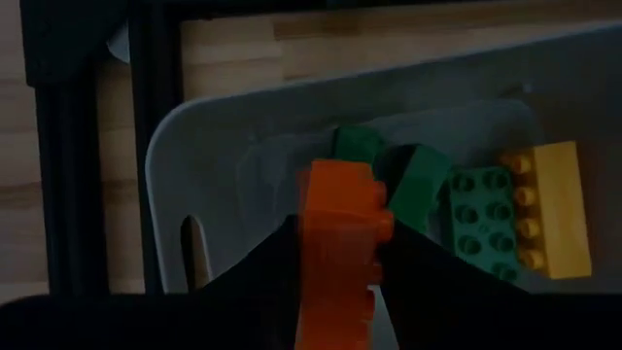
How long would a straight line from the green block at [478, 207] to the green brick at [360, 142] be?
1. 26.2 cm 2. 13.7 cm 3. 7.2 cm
3. 7.2 cm
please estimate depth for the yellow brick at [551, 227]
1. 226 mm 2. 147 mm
2. 147 mm
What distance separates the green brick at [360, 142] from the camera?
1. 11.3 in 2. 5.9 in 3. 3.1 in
2. 5.9 in
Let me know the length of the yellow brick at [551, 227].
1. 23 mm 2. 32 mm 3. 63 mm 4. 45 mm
3. 63 mm
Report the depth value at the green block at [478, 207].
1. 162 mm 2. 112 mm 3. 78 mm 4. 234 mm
1. 162 mm
